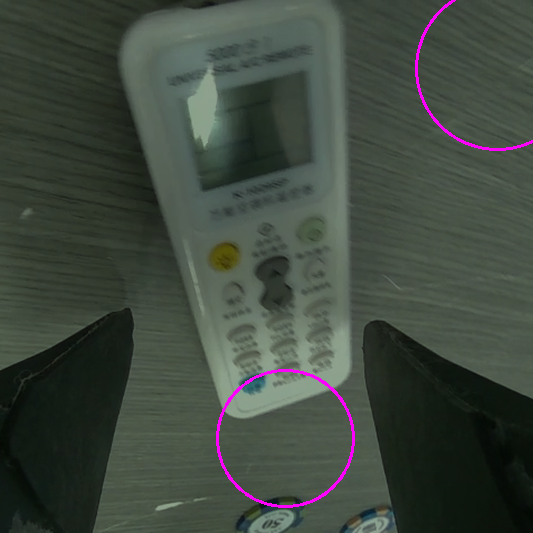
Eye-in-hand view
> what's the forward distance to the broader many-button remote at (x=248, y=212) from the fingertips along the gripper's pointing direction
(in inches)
0.4 inches.
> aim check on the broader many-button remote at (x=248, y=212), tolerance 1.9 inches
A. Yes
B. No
A.
